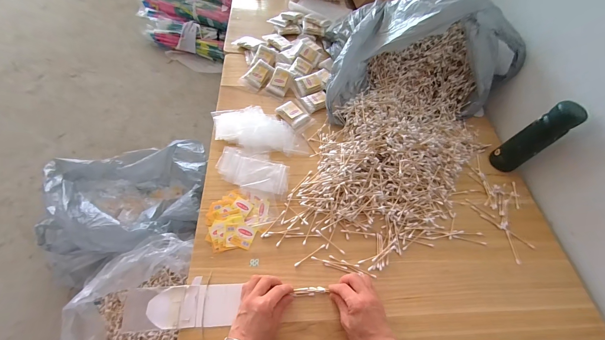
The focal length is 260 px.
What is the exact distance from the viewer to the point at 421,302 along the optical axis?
461 millimetres

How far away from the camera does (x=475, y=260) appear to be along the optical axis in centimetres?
49.5

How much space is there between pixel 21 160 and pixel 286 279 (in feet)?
4.569

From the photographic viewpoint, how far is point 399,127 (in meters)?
0.584

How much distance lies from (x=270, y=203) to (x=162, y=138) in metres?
0.876

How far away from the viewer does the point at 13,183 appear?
3.445ft

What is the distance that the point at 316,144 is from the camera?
2.033 feet

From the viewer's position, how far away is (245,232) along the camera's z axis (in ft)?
1.594

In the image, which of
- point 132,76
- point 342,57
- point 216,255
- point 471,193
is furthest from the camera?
point 132,76

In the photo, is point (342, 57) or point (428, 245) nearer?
point (428, 245)

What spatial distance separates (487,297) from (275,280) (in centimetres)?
38.3

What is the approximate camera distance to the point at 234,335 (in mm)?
372

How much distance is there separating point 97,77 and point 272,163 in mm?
1429

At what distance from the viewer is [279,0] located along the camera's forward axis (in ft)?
3.755

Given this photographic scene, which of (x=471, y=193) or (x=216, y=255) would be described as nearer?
(x=216, y=255)

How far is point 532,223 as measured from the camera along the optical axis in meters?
0.540

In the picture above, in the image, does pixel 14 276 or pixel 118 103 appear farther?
pixel 118 103

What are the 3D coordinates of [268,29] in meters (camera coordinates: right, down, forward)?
(-0.118, -0.488, 0.885)

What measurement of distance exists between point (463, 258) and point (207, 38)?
150.1 cm

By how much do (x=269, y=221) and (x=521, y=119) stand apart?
0.636 meters

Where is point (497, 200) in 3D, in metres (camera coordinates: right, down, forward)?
(0.427, 0.067, 0.558)

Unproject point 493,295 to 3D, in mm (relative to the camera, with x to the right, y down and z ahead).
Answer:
(344, 226, 459)

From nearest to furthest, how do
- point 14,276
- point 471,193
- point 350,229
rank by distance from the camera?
point 350,229, point 471,193, point 14,276
